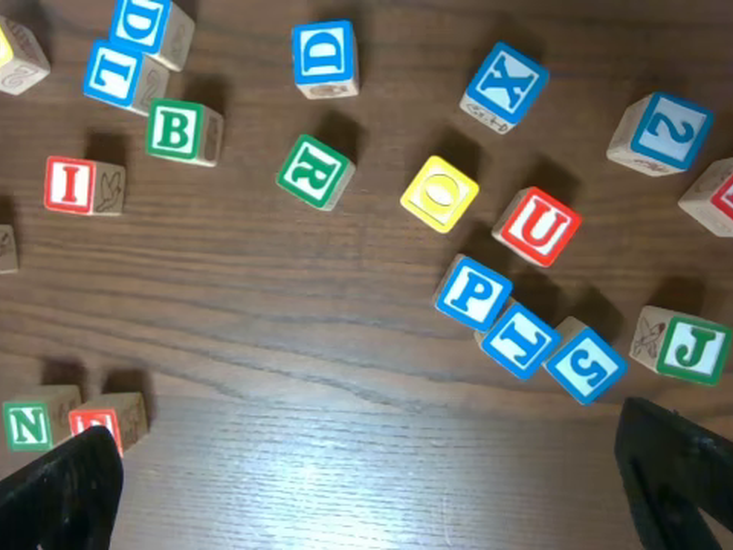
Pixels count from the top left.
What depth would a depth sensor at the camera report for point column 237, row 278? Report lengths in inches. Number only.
11.7
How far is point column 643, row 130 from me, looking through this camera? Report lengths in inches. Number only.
9.4
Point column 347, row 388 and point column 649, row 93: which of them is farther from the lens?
point column 347, row 388
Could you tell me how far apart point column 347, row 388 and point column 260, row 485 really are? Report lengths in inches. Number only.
3.4
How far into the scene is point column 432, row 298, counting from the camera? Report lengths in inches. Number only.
11.3
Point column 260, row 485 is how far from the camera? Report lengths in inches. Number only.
12.2
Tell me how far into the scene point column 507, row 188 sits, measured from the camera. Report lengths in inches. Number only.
10.9
